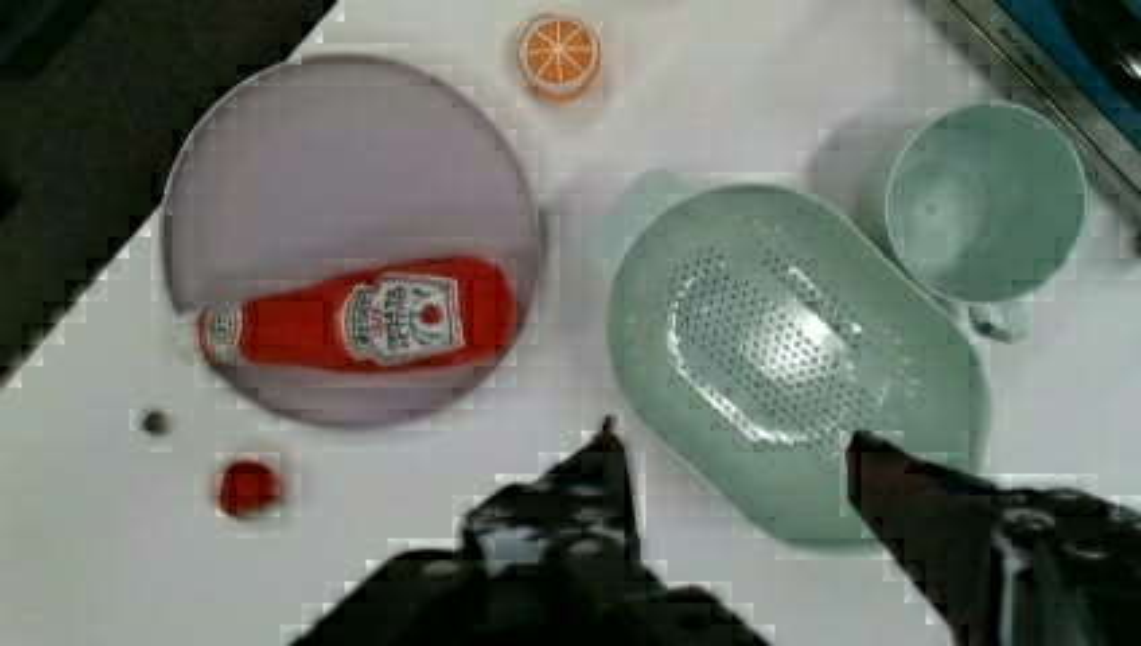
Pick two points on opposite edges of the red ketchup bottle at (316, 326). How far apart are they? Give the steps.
Actual span ≈ 21.0 cm
Edges: (194, 340), (515, 304)
Apparent span = √((515 − 194)² + (340 − 304)²) = 323 px
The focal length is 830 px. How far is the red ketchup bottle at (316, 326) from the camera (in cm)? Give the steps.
Depth = focal length × actual span ÷ apparent span = 830 × 21.0 ÷ 323 = 54.0 cm
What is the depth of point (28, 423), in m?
0.572
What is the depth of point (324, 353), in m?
0.535
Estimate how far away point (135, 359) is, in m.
0.574
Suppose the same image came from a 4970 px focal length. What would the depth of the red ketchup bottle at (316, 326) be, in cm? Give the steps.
Depth = focal length × actual span ÷ apparent span = 4970 × 21.0 ÷ 323 = 323.1 cm
